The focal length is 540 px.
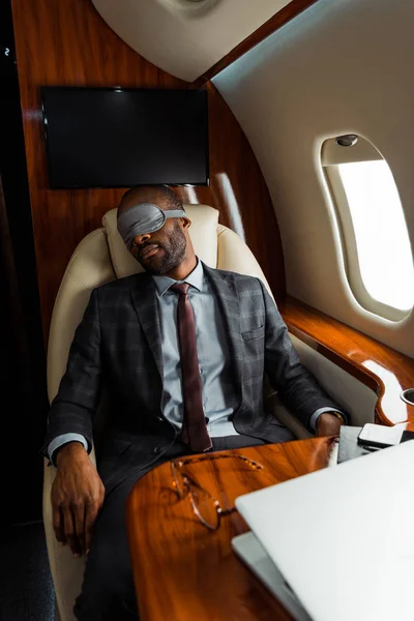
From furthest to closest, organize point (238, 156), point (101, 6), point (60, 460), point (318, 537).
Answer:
point (238, 156), point (101, 6), point (60, 460), point (318, 537)

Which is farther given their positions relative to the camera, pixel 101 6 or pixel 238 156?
pixel 238 156

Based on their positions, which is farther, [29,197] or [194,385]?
[29,197]

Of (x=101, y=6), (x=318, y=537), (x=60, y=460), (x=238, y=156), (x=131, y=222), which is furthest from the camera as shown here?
(x=238, y=156)

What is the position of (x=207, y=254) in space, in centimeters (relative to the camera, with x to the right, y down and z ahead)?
(0, -22, 210)

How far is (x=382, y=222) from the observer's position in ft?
7.00

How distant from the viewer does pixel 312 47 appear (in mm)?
1722

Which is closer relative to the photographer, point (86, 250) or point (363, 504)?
point (363, 504)

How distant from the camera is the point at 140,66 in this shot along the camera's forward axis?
7.83 ft

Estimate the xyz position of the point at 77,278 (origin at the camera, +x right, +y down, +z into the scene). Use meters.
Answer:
(-0.47, -0.11, 1.96)

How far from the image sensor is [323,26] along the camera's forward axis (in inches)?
63.6

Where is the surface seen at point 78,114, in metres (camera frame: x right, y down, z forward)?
(-0.55, -0.84, 2.32)

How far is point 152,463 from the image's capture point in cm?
167

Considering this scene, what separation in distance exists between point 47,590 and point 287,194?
6.49 feet

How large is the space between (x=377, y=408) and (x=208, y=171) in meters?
1.50

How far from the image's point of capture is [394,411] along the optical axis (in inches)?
58.8

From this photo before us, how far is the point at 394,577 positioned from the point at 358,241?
177cm

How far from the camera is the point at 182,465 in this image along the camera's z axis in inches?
46.3

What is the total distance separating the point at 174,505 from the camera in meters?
1.05

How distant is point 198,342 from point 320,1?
110cm

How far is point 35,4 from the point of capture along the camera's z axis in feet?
7.20

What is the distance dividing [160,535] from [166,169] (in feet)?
6.10

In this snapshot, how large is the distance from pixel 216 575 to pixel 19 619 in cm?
153
